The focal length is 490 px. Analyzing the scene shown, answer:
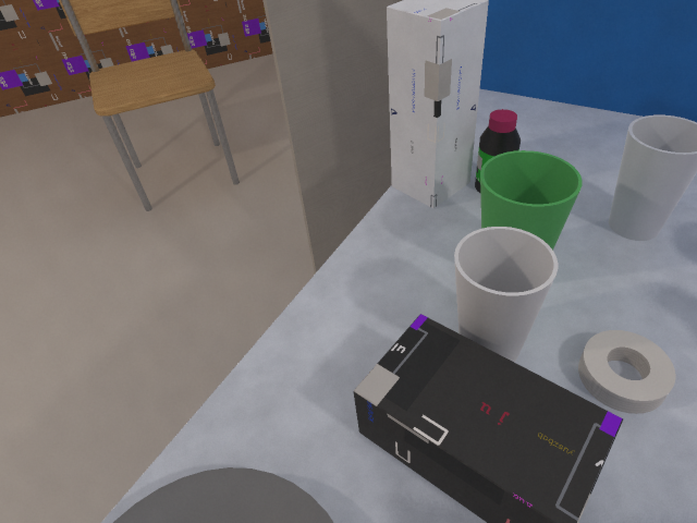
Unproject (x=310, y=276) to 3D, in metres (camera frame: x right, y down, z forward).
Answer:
(-0.130, 0.052, 1.740)

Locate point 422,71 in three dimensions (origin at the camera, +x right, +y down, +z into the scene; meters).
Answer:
(0.073, -0.189, 0.487)

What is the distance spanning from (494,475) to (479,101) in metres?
0.621

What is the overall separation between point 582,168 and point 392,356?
0.415 meters

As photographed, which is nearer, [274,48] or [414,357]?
[414,357]

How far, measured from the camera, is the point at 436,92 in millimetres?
487

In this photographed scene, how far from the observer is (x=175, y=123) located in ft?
8.750

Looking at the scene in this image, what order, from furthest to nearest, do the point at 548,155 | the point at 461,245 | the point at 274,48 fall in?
the point at 274,48 > the point at 548,155 > the point at 461,245

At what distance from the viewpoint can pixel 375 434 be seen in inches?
14.50

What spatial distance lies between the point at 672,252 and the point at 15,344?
182.7cm

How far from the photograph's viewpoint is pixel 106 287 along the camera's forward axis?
179.0cm

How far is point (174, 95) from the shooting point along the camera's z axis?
1853mm

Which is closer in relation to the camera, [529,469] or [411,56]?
[529,469]

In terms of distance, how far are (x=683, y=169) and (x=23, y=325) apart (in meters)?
1.895

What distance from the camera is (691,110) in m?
0.663

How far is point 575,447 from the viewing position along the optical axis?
30.2 centimetres

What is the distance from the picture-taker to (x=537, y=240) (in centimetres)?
37.5
